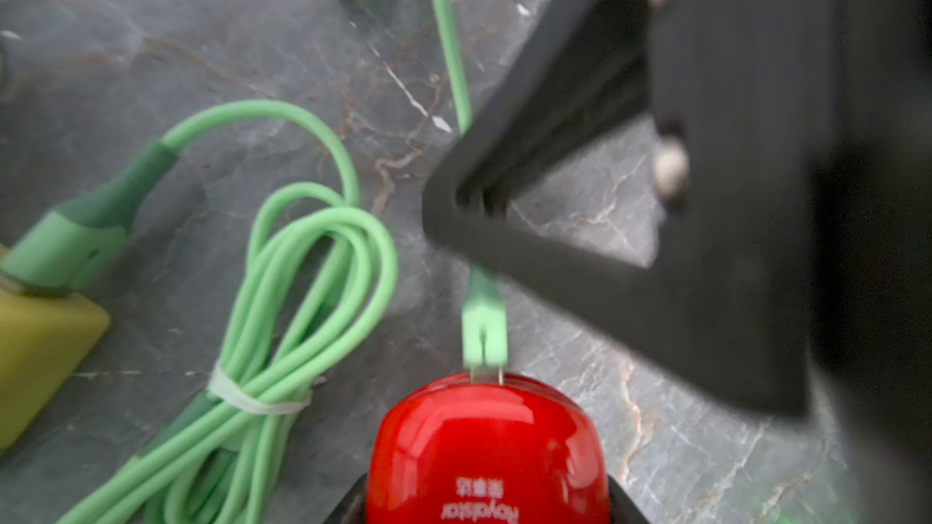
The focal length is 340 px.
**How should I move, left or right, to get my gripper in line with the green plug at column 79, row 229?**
Left.

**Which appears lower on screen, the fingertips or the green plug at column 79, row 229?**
The fingertips.

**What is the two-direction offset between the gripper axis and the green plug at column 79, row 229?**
8.4 centimeters left / 6.7 centimeters up.

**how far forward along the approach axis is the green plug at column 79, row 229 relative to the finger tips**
0.6 centimeters.

